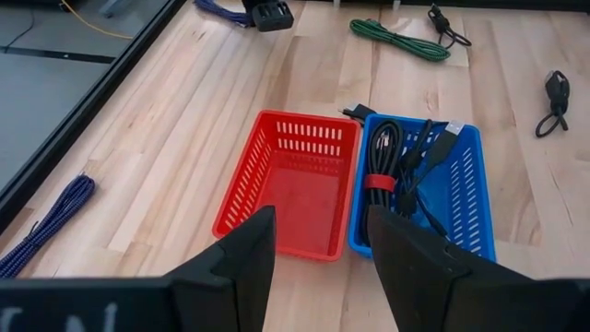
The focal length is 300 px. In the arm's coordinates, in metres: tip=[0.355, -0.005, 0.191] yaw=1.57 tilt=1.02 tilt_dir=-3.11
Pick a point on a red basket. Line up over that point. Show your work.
Red basket: at (290, 184)
Spot straight below the gripper: (322, 328)
Error right in the image: about -0.028 m
Error up in the image: about 0.147 m
Image right, in the arm's axes = (cos(yaw), sin(yaw)) = (cos(1.57), sin(1.57)) = (0.001, 1.000)
Image up, in the arm's axes = (-sin(yaw), cos(yaw)) = (-1.000, 0.001)
Move = error right * image right + error up * image up = -0.028 * (0.001, 1.000) + 0.147 * (-1.000, 0.001) = (-0.147, -0.028) m
New position = tip + move = (0.355, -0.005) + (-0.147, -0.028) = (0.208, -0.033) m
Distance to move = sqrt((-0.147)^2 + (-0.028)^2) = 0.150 m
Lined up to begin with (within 0.02 m)? 0.150 >= 0.02, so no
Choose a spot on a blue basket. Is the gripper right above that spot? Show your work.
Blue basket: at (466, 199)
Spot straight below the gripper: (322, 328)
Error right in the image: about 0.144 m
Error up in the image: about 0.102 m
Image right, in the arm's axes = (cos(yaw), sin(yaw)) = (cos(1.57), sin(1.57)) = (0.001, 1.000)
Image up, in the arm's axes = (-sin(yaw), cos(yaw)) = (-1.000, 0.001)
Move = error right * image right + error up * image up = 0.144 * (0.001, 1.000) + 0.102 * (-1.000, 0.001) = (-0.102, 0.144) m
New position = tip + move = (0.355, -0.005) + (-0.102, 0.144) = (0.253, 0.139) m
Distance to move = sqrt((-0.102)^2 + 0.144^2) = 0.176 m
Lined up (within 0.02 m)? 0.176 >= 0.02, so no
